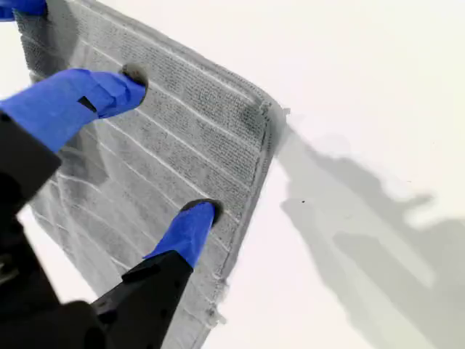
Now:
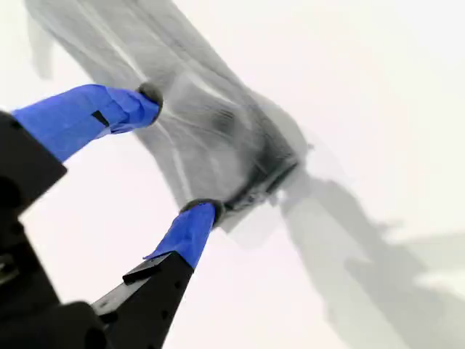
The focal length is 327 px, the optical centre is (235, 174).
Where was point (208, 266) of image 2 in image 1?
[270, 313]
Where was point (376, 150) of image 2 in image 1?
[455, 140]
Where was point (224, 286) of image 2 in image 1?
[292, 335]
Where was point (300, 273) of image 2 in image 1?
[383, 313]
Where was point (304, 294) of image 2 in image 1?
[393, 338]
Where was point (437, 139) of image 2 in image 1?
out of view
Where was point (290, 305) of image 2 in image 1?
out of view
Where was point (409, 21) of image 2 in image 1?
out of view
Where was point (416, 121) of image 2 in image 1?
out of view
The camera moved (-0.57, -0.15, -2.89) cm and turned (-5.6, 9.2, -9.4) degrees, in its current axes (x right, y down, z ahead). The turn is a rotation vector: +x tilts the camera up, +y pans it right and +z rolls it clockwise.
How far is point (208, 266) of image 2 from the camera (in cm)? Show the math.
Match in image 1: (270, 313)
Lens distortion: small
With the camera's turn undone = (270, 313) rotated by (5.6, -9.2, 9.4) degrees = (197, 276)
Shift in x = 197 - 208 = -11 px
Pixels from centre = 197 - 235 = -38 px
Depth = (focal length * move right - pixels from centre * move ahead) / shift = (327 * (-0.57) - (-38) * (-2.89)) / (-11) = (-186.39 - 109.82) / (-11) = -296.21 / (-11) = 26.9 cm
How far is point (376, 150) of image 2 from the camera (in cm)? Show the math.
Match in image 1: (455, 140)
Lens distortion: small
With the camera's turn undone = (455, 140) rotated by (5.6, -9.2, 9.4) degrees = (392, 141)
Shift in x = 392 - 376 = 16 px
Pixels from centre = 392 - 235 = 157 px
Depth = (focal length * move right - pixels from centre * move ahead) / shift = (327 * (-0.57) - 157 * (-2.89)) / 16 = (-186.39 - (-453.73)) / 16 = 267.34 / 16 = 16.7 cm
